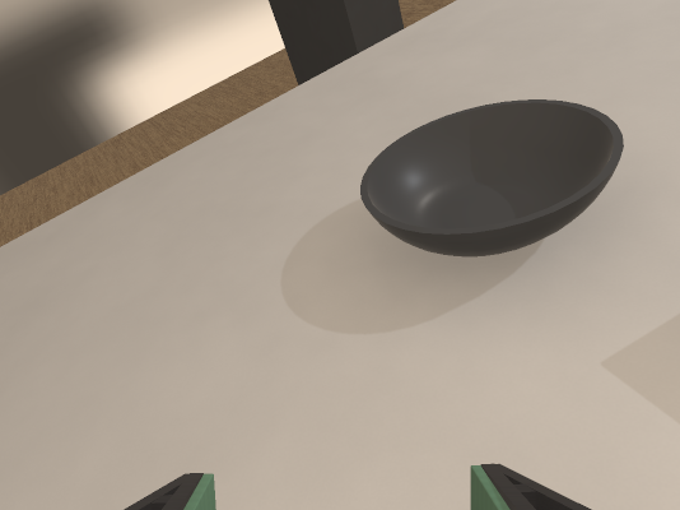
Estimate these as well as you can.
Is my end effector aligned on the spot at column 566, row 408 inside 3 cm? No.
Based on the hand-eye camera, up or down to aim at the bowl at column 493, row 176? Camera frame says up.
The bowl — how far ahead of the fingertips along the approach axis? 12.7 cm more.
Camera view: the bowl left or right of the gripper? My answer: right.
